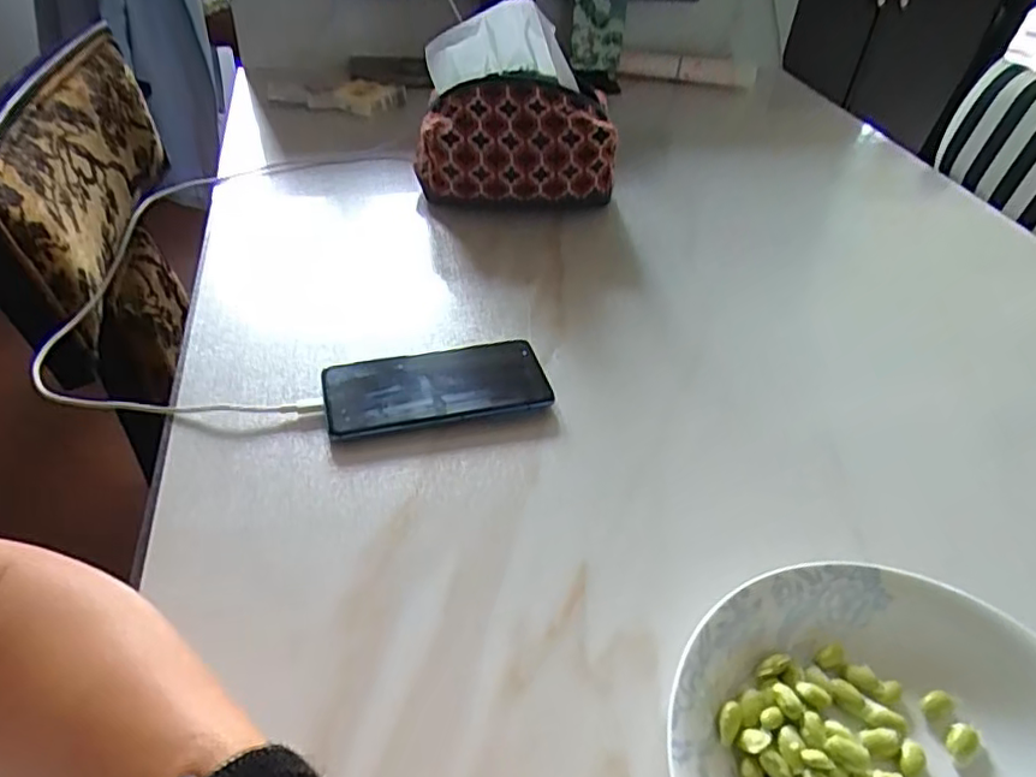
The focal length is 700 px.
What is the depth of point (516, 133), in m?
0.633
